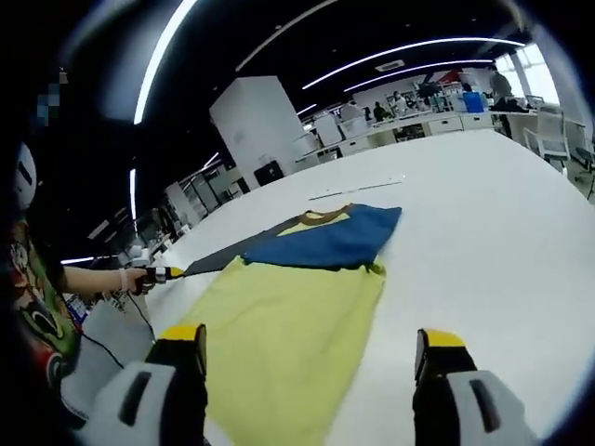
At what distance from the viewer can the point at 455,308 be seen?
0.438 feet

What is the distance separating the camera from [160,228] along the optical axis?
182.73 inches

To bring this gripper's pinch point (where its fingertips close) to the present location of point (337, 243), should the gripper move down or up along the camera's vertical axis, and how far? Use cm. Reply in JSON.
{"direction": "up", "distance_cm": 4.6}

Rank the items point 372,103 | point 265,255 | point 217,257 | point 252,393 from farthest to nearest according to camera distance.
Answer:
point 372,103 > point 217,257 > point 265,255 > point 252,393

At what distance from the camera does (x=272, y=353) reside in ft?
0.605

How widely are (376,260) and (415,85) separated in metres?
6.157

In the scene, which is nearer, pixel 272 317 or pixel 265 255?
pixel 272 317

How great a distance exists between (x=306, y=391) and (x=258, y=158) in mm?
3171

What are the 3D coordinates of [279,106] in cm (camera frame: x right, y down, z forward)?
(-50.6, -228.5, 282.1)

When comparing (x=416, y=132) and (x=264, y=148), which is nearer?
(x=264, y=148)

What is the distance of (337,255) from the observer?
27.3 cm

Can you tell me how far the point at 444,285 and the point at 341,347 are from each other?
0.390 feet

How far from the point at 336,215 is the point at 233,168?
358.3 centimetres

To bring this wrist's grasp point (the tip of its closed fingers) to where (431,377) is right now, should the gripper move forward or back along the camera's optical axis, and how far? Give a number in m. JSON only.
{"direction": "back", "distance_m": 0.076}

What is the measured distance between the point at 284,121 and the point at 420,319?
11.465 feet

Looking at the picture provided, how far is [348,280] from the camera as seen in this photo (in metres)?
0.230

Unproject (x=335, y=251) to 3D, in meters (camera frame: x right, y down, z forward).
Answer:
(0.039, 0.020, 0.284)

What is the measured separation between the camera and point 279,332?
0.685ft

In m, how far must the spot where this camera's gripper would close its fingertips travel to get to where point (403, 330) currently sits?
0.081

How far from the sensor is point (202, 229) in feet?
4.122

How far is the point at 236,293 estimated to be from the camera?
12.74 inches

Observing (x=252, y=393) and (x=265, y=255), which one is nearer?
(x=252, y=393)

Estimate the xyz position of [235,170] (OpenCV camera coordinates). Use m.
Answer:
(-1.402, -1.302, 3.439)

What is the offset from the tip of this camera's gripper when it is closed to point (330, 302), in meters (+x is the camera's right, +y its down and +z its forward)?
(0.014, 0.018, 0.087)

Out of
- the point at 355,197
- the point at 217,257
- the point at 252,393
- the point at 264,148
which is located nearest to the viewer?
the point at 252,393

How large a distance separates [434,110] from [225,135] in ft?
16.328

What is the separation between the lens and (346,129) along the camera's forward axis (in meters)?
2.140
